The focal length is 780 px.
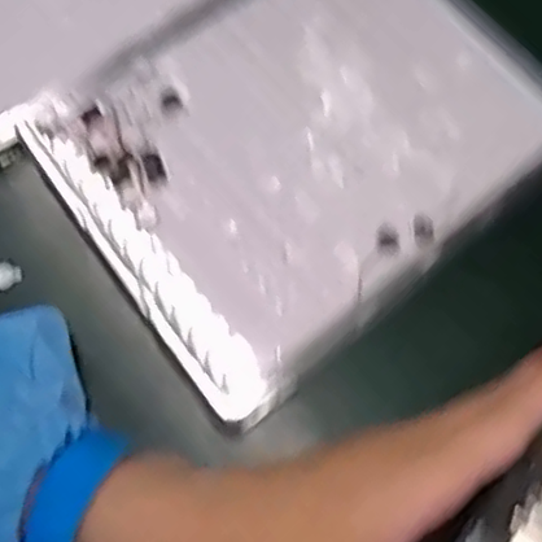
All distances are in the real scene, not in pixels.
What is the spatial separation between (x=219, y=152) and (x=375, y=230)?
79 millimetres

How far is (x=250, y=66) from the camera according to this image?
1.195 feet

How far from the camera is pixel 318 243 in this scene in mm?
338

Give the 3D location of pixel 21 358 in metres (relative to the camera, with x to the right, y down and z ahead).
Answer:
(-0.096, 0.033, 0.311)

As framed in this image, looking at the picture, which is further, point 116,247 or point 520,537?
point 116,247

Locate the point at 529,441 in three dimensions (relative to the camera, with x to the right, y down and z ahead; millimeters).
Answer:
(93, 60, 288)

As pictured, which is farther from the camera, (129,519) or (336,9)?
(336,9)

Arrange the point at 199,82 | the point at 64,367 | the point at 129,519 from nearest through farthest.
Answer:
1. the point at 129,519
2. the point at 64,367
3. the point at 199,82

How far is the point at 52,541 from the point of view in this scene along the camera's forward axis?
0.919 feet

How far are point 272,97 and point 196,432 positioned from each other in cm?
15.3

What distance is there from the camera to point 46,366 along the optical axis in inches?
12.50

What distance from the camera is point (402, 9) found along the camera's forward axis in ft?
1.214

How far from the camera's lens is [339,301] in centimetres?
33.1

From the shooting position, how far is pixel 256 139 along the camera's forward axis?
35.3cm

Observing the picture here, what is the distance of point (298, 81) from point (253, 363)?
13.3 cm

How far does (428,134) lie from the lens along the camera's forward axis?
350mm

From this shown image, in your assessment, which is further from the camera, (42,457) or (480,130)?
(480,130)

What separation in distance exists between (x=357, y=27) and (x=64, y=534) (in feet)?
0.824

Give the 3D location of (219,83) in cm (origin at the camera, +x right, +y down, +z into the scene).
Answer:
(-2.4, -8.8, 36.0)

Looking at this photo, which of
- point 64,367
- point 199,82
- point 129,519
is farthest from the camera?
point 199,82

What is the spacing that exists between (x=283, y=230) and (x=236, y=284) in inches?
1.24

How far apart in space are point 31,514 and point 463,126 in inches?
9.24

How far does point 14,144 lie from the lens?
1.214 feet
